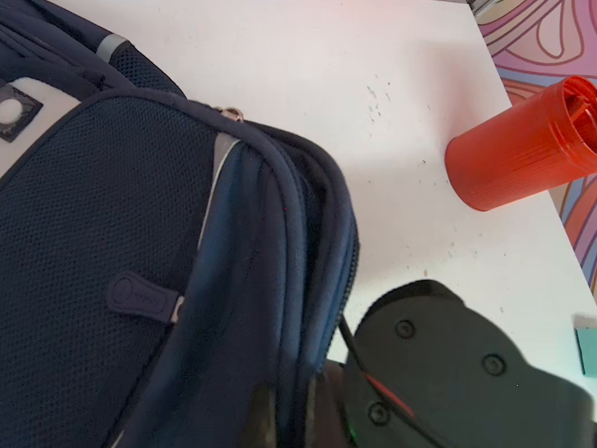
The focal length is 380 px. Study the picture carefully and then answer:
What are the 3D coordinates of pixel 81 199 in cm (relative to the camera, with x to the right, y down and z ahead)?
(-10.8, -1.2, 17.8)

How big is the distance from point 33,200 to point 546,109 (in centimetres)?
47.0

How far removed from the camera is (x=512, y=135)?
17.60 inches

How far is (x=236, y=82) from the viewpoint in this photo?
40.6 centimetres

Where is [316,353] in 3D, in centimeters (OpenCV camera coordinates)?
(0.4, 3.0, 9.9)

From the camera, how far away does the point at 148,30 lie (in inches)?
14.60

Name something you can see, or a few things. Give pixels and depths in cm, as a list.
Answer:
- navy backpack (21,329): 16.4 cm

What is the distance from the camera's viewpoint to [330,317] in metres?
0.104

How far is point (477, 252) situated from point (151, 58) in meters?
0.454

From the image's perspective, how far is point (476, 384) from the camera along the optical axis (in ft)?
0.422

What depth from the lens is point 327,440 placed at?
0.255 ft

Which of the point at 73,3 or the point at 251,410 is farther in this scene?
the point at 73,3

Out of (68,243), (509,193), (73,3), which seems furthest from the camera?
(509,193)

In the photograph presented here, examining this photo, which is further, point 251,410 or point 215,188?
point 215,188

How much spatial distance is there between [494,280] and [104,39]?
0.516 m

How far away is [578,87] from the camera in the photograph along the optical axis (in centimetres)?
44.8

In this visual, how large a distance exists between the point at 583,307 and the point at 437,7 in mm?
490

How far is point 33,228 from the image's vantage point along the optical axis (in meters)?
0.174
